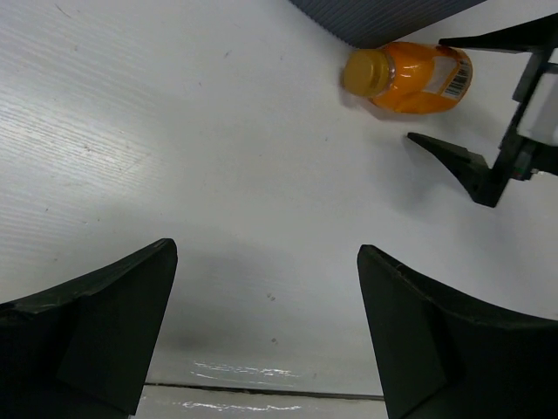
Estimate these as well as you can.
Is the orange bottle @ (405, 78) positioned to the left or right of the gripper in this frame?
Right.
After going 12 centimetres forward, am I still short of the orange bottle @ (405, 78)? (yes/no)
Yes.
